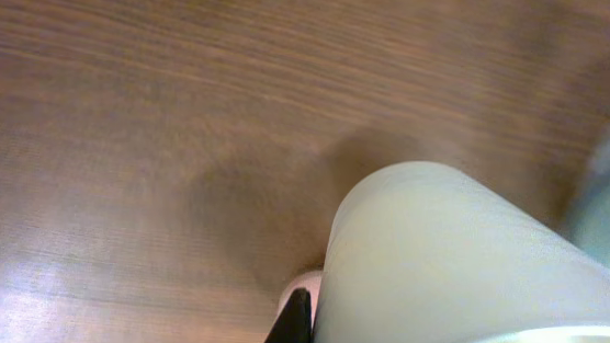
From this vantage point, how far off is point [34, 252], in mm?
248 millimetres

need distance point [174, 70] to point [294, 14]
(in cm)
8.1 centimetres

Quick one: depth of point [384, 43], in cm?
22.8 centimetres

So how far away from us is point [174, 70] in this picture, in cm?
22.4 centimetres

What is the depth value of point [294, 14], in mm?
220 millimetres

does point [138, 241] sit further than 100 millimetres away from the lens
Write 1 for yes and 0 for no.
1

